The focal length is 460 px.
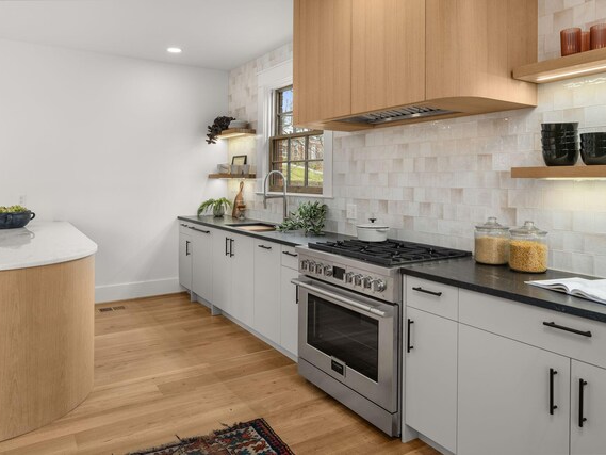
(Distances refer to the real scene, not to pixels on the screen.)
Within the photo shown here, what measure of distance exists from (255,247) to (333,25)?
5.64 ft

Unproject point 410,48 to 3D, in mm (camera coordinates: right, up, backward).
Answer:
(547, 910, -2366)

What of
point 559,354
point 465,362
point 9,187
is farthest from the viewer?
point 9,187

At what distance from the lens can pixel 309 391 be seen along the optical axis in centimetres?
290

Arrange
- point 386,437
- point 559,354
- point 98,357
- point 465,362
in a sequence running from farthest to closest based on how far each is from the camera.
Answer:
point 98,357 > point 386,437 > point 465,362 > point 559,354

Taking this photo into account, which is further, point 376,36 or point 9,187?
point 9,187

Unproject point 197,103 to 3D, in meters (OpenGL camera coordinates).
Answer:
(-1.24, 1.46, -5.45)

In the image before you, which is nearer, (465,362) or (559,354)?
(559,354)

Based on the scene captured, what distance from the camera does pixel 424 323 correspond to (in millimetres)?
2173

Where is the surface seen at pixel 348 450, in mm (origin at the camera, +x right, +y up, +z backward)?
(224, -1087, -2270)

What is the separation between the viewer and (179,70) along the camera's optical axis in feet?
17.4

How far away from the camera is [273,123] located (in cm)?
479

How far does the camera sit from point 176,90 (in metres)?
5.31

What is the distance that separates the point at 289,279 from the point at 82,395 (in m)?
1.46

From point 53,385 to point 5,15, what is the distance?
3.07m

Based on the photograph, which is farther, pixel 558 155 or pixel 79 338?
pixel 79 338

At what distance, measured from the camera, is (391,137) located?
3175 mm

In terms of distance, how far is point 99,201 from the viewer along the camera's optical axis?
496 cm

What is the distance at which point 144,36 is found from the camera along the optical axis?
169 inches

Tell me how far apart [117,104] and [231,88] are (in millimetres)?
1328

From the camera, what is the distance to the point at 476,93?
2143 mm

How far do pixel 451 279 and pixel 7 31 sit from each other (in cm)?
442

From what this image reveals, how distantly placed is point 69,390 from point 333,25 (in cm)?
268
